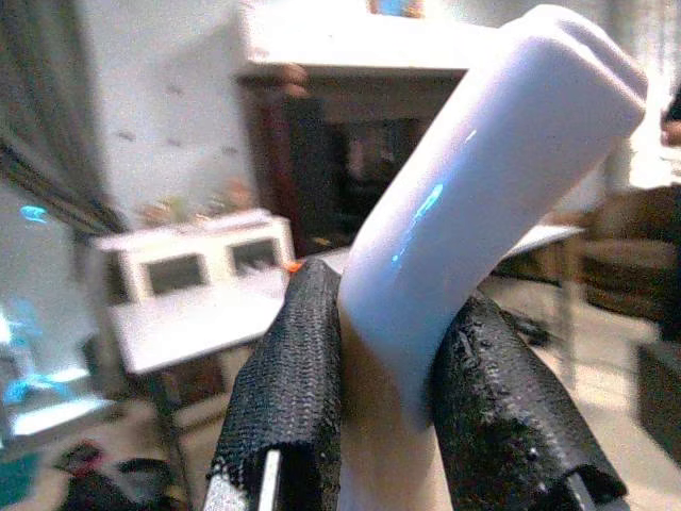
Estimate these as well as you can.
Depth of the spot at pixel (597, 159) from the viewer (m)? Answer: 0.070 meters
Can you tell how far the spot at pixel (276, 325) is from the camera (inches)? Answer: 2.9 inches
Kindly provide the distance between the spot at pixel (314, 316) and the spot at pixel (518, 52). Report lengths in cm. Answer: 5.3 centimeters
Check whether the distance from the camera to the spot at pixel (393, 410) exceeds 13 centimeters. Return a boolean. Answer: false
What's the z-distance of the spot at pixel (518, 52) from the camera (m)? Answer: 0.065 meters
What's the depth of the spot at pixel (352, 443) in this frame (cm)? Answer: 8.3 centimeters
